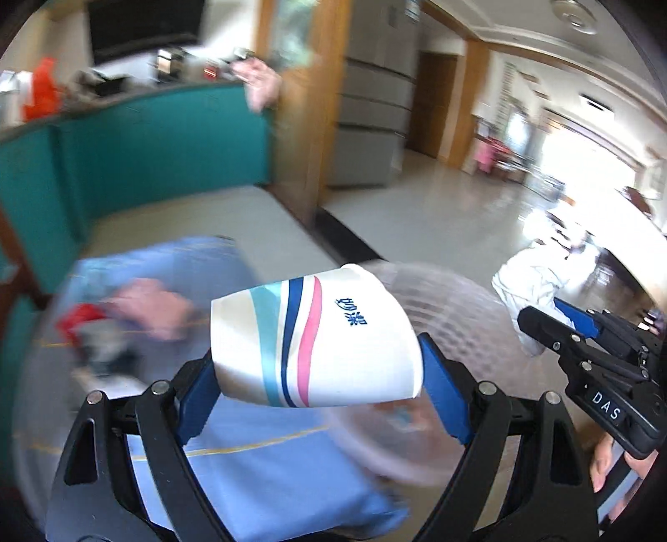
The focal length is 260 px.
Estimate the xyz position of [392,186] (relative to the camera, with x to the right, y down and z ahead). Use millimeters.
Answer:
(634, -743, 2198)

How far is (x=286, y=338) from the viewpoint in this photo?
0.319 feet

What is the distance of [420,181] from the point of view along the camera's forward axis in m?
2.524

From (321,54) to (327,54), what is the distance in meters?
0.035

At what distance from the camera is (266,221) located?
1.389 meters

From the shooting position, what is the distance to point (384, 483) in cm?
16.0

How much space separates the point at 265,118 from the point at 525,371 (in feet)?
5.752

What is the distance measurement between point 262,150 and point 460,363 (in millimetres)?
1772

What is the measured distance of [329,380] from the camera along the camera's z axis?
9.2 cm

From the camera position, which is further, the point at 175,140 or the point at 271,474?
the point at 175,140

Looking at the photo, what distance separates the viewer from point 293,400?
9.3cm

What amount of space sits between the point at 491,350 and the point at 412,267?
170 millimetres

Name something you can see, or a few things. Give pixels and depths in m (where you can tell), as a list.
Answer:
- table (259, 471): 0.161 m
- blurred pale mesh wastebasket (454, 316)
- white paper cup (316, 338): 0.098 m
- wad (530, 279): 0.131 m

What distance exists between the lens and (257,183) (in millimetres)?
1707

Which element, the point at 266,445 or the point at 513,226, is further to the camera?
the point at 513,226

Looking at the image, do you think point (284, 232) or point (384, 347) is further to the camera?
point (284, 232)

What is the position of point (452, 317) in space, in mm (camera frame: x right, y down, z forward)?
(195, 73, 349)

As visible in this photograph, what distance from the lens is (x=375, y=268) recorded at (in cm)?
32.1
